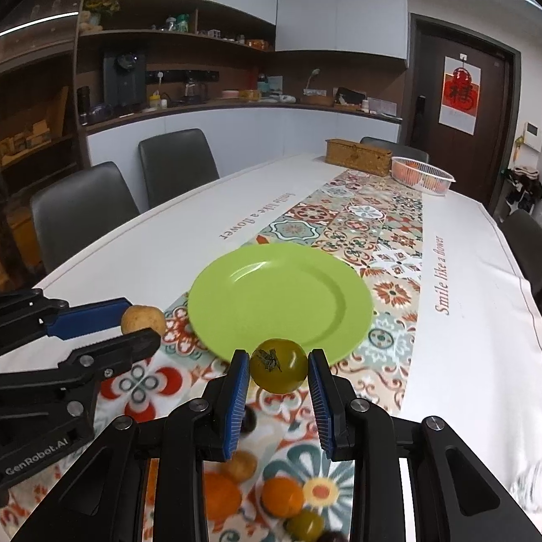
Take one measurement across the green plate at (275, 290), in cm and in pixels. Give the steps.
Real size ≈ 21.9 cm
Edges: (188, 298), (372, 306)
Apparent size = √((372 − 188)² + (306 − 298)²) = 184 px
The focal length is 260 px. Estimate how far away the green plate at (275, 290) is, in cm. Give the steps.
Distance from the camera = focal length × real size ÷ apparent size = 260 × 21.9 ÷ 184 = 30.9 cm
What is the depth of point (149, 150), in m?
0.86
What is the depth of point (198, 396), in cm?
22.0
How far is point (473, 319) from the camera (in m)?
0.30
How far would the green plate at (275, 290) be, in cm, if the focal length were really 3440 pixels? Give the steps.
Distance from the camera = focal length × real size ÷ apparent size = 3440 × 21.9 ÷ 184 = 409.4 cm
